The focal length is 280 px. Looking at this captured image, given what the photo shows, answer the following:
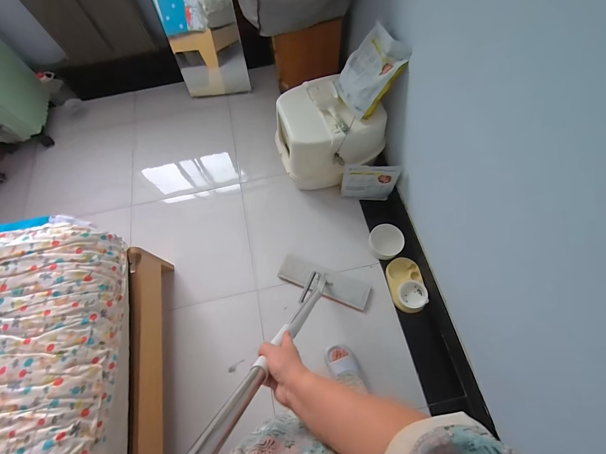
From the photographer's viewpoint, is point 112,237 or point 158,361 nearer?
point 112,237

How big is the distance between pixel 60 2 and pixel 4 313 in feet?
5.386

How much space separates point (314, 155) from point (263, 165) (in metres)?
0.921

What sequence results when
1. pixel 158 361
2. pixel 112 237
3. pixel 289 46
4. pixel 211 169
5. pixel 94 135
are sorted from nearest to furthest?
pixel 112 237, pixel 158 361, pixel 289 46, pixel 94 135, pixel 211 169

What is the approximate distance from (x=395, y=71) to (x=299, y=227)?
2.702 feet

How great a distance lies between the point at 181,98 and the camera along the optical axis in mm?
1766

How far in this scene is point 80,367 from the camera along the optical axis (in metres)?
0.744

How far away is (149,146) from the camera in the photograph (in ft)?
5.749

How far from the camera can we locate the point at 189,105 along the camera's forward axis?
1.774 metres

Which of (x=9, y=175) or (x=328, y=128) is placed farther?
(x=9, y=175)

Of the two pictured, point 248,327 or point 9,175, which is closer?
point 248,327

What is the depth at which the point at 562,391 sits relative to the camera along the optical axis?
67.5 cm

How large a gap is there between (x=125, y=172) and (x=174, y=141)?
0.355 m

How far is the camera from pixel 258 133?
77.45 inches

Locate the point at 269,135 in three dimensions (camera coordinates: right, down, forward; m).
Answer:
(-0.242, -0.653, 1.988)

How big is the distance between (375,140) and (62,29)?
6.176ft

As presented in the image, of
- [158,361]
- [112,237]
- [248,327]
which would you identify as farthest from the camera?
[248,327]

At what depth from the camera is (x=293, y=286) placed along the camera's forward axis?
4.246 feet

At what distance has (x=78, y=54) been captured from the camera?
68.19 inches

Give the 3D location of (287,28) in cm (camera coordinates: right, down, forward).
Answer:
(-7.9, -98.2, 138.1)

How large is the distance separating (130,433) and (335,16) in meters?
1.945

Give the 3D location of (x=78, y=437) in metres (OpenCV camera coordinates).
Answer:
(-0.553, 0.518, 0.688)

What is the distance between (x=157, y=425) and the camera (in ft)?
3.186
